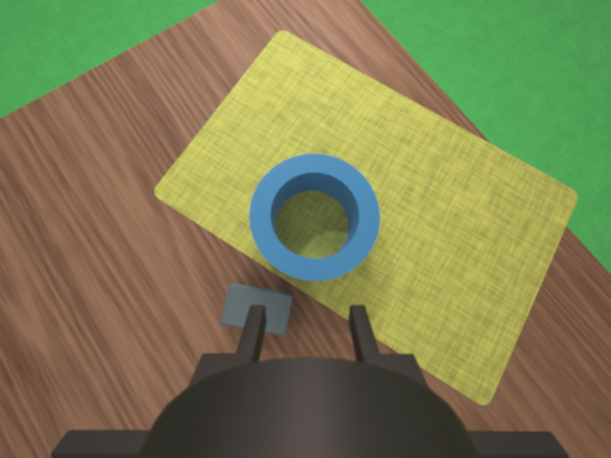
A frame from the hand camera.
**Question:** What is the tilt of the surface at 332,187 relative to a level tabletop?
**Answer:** roughly 90°

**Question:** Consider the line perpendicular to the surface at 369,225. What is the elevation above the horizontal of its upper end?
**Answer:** roughly 90°

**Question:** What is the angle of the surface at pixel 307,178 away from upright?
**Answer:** roughly 0°

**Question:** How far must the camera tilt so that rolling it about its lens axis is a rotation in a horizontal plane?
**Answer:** roughly 11°

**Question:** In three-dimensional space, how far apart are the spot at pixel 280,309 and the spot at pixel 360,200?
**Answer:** roughly 4.7 inches

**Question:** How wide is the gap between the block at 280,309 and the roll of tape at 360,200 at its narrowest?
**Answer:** roughly 0.6 inches

